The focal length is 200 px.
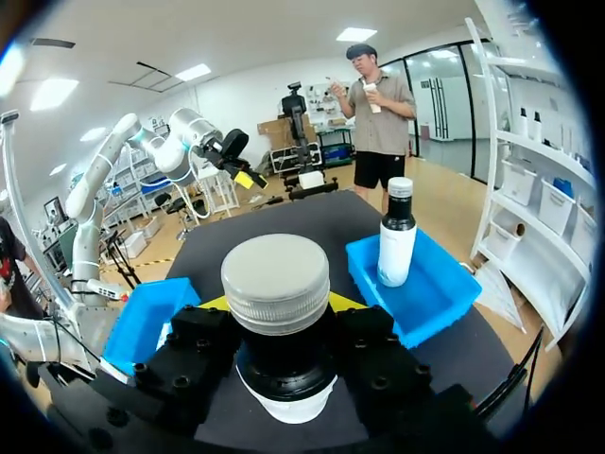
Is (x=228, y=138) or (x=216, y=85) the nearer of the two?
(x=228, y=138)

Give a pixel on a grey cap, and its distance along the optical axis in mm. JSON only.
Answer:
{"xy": [276, 281], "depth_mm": 71}

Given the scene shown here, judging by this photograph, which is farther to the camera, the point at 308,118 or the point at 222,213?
the point at 308,118

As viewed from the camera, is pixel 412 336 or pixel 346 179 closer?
pixel 412 336

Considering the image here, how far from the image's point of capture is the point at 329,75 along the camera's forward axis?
3.64 meters

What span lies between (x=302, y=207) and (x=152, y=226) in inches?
121.17

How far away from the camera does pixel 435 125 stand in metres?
2.83

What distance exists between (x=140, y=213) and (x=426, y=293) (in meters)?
5.35

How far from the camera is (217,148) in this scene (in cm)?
46.5

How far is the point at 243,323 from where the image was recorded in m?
0.07

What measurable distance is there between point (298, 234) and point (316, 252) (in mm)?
497

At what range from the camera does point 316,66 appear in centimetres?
351.0

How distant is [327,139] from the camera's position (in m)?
4.15

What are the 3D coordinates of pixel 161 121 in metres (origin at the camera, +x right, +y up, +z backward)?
(-2.976, 2.287, -3.448)

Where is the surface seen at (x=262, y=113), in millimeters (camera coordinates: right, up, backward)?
(-622, 2318, -3852)

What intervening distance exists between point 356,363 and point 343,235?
1.597 ft

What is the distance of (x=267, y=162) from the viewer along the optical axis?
4.12 metres

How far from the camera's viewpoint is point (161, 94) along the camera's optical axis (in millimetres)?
2876
